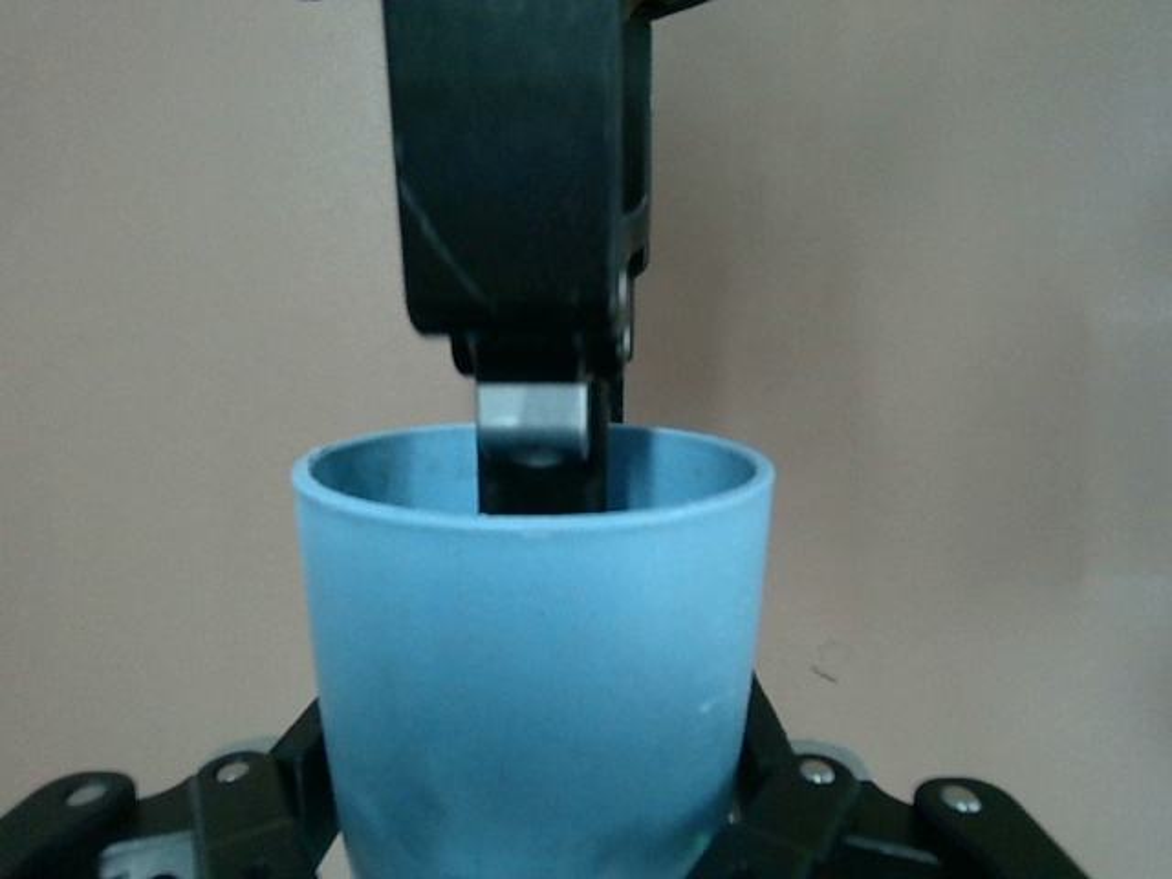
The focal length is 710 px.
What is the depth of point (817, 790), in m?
0.10
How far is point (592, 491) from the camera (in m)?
0.13
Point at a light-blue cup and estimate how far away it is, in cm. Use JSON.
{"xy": [535, 676], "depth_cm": 8.6}
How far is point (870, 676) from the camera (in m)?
0.45
